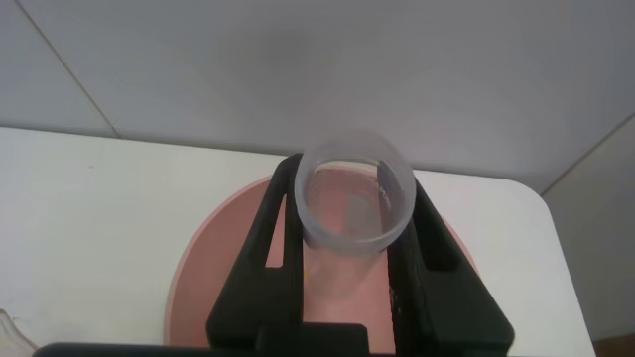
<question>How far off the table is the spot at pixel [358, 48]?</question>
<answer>11.1 cm</answer>
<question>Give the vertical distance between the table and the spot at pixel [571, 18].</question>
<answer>13.9 cm</answer>
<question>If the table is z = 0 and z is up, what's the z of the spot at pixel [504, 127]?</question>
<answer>5.9 cm</answer>
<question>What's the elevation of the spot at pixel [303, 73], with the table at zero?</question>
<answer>8.9 cm</answer>
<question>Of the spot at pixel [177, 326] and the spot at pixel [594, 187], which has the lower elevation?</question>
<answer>The spot at pixel [594, 187]</answer>
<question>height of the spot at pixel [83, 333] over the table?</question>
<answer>0.0 cm</answer>
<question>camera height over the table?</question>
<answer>22.8 cm</answer>
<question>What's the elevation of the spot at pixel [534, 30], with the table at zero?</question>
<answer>13.1 cm</answer>
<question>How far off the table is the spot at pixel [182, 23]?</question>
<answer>11.8 cm</answer>
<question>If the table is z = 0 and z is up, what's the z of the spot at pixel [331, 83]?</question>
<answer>8.3 cm</answer>
